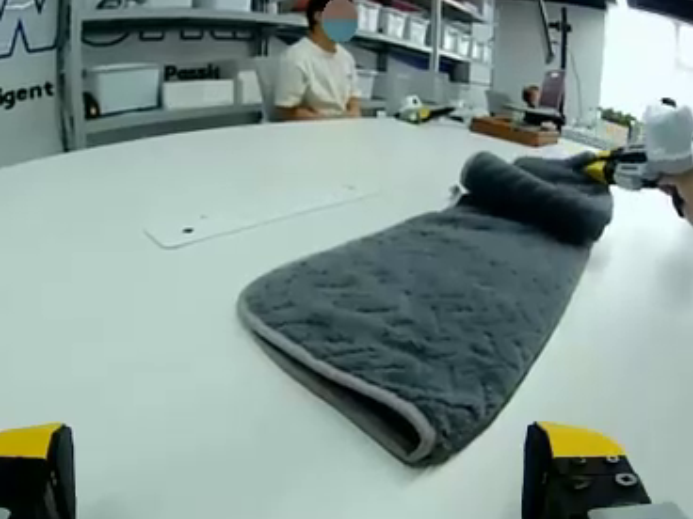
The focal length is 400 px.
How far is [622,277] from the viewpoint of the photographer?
0.34 m

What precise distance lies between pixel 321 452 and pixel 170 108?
225.5cm

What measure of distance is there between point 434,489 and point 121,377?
0.16 m

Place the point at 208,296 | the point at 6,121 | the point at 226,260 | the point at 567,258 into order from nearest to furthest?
the point at 208,296 → the point at 226,260 → the point at 567,258 → the point at 6,121

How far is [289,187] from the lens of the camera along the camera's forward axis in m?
0.50

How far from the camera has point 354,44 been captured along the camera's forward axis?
3.44 meters

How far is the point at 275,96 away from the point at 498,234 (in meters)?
1.58

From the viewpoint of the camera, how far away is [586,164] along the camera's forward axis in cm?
48.4

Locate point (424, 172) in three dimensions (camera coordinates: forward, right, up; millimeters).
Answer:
(636, 130, 142)

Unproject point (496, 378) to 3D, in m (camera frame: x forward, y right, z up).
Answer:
(0.189, 0.078, -0.061)

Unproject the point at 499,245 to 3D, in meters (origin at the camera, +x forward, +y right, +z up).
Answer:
(0.343, 0.139, 0.012)

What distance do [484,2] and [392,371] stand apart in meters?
5.38

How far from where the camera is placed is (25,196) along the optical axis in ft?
1.39

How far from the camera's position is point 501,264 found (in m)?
0.31

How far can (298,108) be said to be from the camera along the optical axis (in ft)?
5.66

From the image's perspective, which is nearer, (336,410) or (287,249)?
(336,410)

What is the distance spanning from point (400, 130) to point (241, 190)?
2.474ft

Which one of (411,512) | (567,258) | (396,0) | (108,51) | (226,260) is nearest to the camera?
(411,512)

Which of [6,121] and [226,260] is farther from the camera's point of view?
[6,121]

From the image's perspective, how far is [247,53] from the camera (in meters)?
2.66

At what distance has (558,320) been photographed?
0.841ft

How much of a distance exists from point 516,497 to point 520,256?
230mm

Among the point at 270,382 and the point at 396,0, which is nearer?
the point at 270,382
